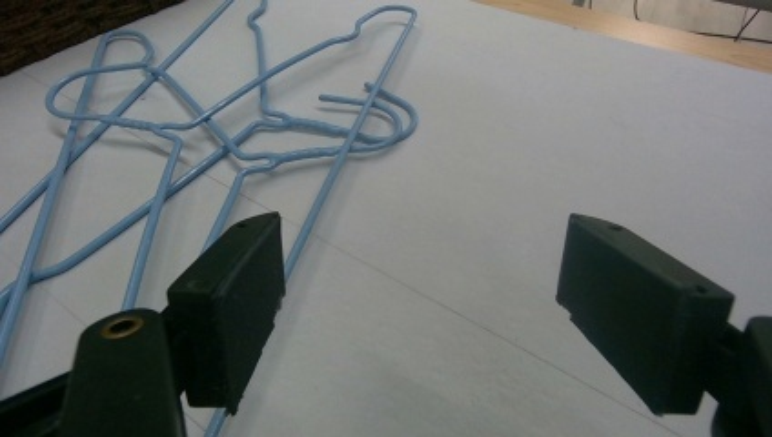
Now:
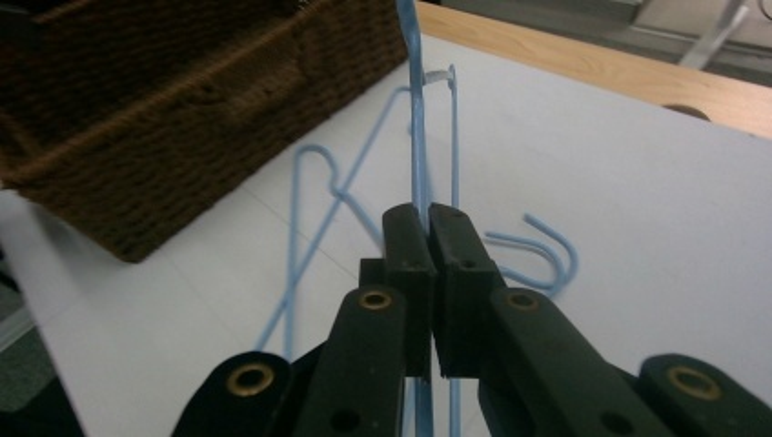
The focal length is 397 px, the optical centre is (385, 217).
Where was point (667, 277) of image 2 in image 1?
[505, 129]
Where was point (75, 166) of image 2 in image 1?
out of view
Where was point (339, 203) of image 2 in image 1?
[152, 82]
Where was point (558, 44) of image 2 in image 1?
out of view
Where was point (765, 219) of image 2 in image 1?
[588, 84]
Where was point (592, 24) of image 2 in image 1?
hidden
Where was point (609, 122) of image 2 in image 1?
[454, 18]
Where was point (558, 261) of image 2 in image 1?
[397, 121]
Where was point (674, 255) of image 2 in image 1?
[512, 112]
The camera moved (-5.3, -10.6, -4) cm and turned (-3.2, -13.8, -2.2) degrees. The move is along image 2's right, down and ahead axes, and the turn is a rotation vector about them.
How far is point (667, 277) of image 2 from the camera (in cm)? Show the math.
Same point in image 1: (505, 129)
Lens distortion: small
With the camera's turn undone = (505, 129) rotated by (3.2, 13.8, 2.2) degrees = (627, 101)
Disparity in y = 101 - 277 = -176 px
Pixels from centre = 101 - 217 = -116 px
Depth = (focal length * move down - pixels from centre * move ahead) / disparity = (397 * (-10.6) - (-116) * (-4)) / (-176) = (-4208.2 - 464) / (-176) = -4672.2 / (-176) = 26.5 cm
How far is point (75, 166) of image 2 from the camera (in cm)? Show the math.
Same point in image 1: out of view, so can't triangulate
Depth ≈ 27.1 cm
